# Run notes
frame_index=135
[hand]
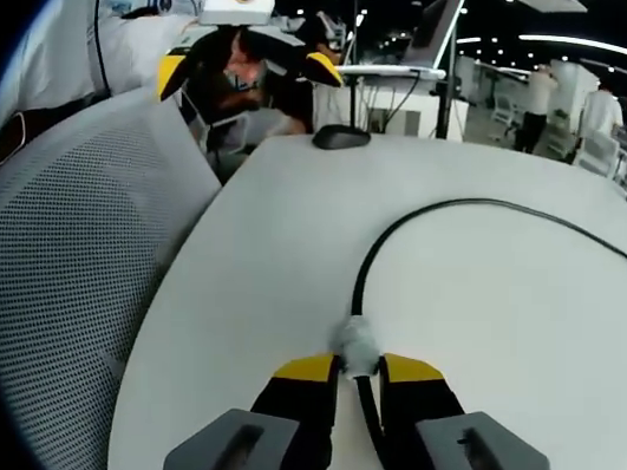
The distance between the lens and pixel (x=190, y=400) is one hundred three millimetres.
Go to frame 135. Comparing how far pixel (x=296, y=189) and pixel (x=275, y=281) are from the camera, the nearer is pixel (x=275, y=281).
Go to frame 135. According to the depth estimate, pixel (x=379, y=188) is two hundred seventy-seven millimetres from the camera.
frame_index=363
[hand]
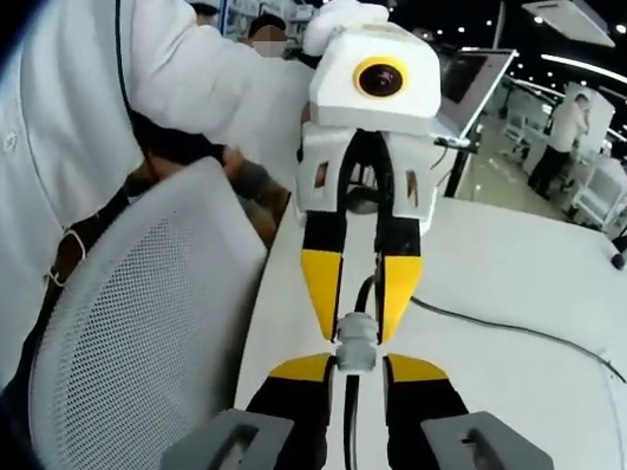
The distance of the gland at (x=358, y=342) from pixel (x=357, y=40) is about one hundred forty-five millimetres.
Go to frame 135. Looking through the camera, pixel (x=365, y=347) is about one hundred six millimetres away.
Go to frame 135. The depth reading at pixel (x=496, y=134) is three thousand seven millimetres.
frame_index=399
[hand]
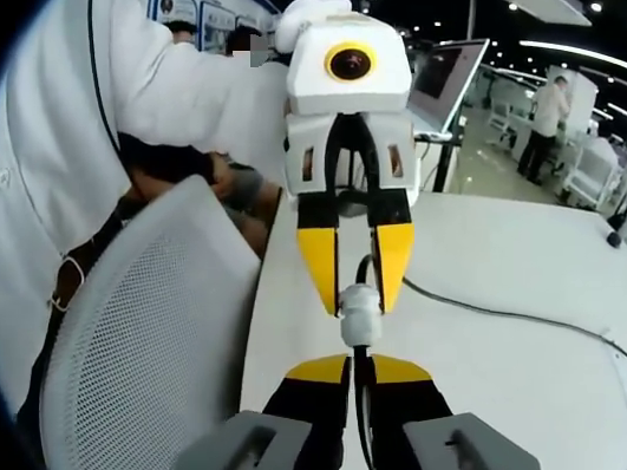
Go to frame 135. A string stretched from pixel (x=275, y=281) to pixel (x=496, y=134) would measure four thousand four hundred one millimetres.
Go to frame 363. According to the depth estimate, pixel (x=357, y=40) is ninety-one millimetres from the camera.
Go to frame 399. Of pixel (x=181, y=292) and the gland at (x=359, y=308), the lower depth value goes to the gland at (x=359, y=308).
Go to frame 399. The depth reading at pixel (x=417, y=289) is three hundred twenty-seven millimetres.
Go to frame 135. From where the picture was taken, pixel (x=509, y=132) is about two thousand seven hundred seventy-seven millimetres away.
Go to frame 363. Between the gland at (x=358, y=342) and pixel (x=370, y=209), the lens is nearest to the gland at (x=358, y=342).
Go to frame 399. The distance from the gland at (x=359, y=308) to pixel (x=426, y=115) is five hundred sixty-nine millimetres.
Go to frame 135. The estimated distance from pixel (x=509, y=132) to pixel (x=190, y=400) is four thousand four hundred four millimetres.
